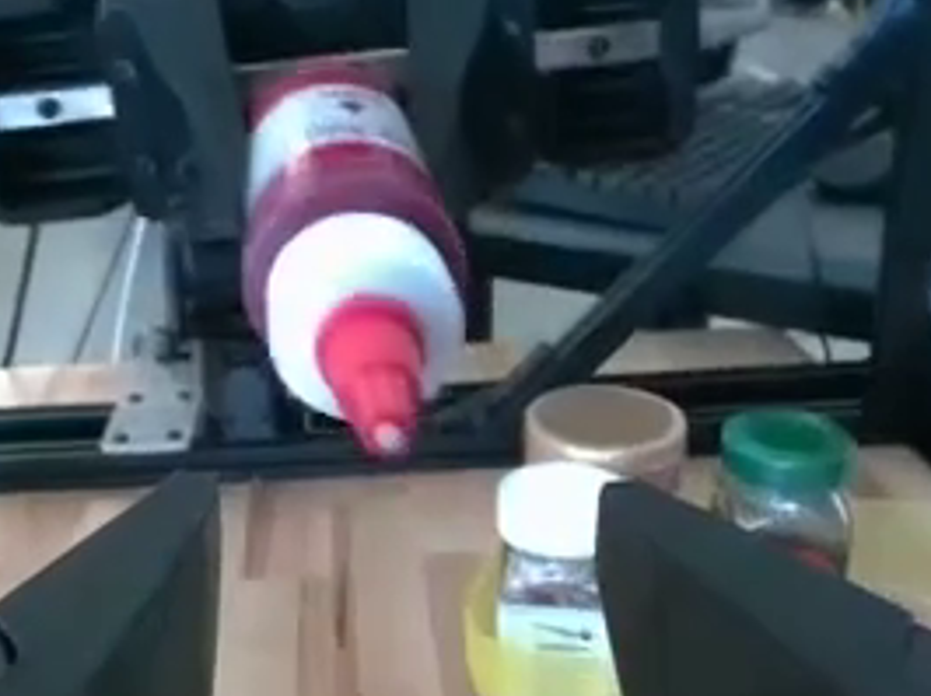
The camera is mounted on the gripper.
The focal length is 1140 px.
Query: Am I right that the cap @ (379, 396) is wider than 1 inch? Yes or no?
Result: no
